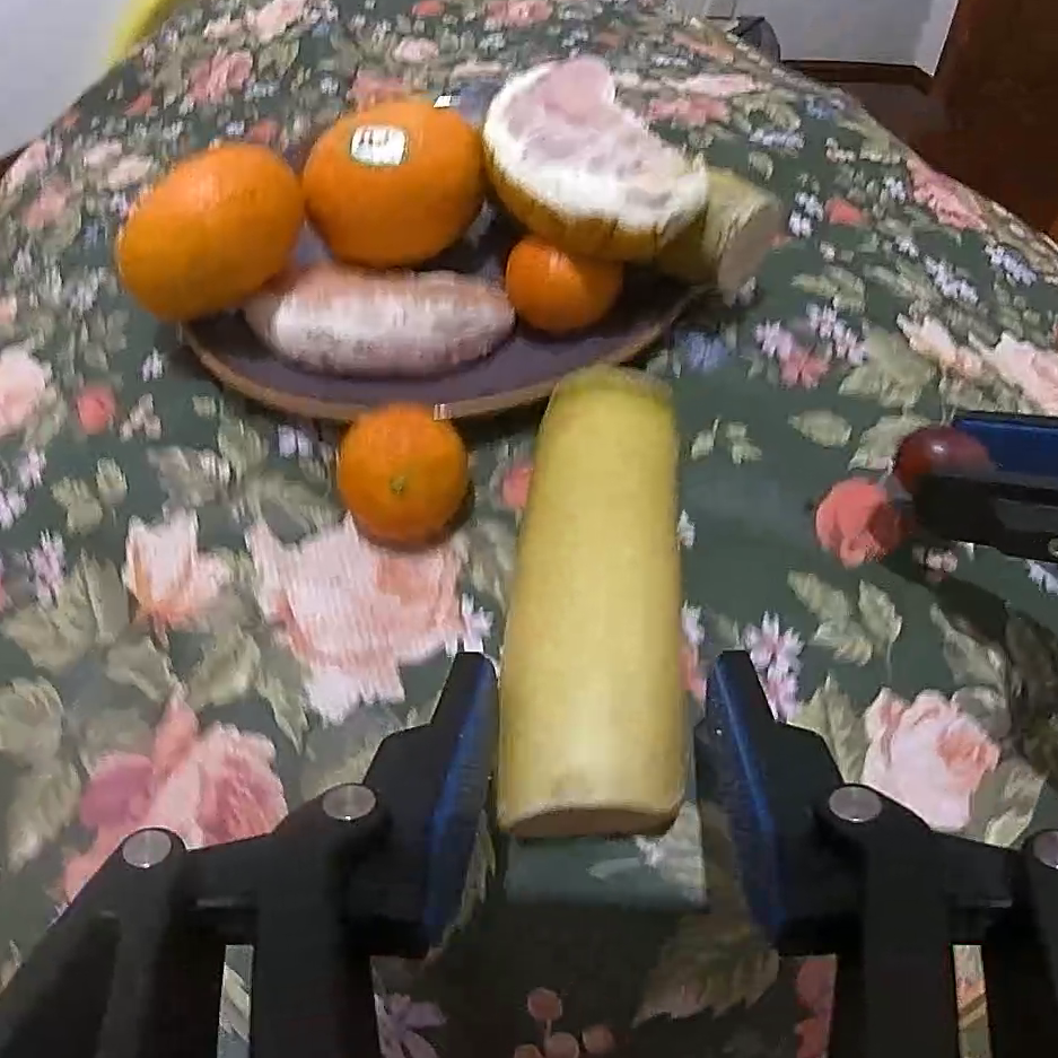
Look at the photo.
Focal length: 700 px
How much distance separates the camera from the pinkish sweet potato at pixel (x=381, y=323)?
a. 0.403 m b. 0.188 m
b
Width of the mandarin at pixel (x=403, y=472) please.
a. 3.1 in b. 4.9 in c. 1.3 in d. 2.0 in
c
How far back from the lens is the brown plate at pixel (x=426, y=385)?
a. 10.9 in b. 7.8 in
b
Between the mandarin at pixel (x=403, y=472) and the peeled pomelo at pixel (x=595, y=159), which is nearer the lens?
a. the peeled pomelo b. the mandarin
b
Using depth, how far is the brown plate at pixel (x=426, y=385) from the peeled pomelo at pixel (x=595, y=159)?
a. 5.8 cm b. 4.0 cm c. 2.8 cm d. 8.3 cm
d
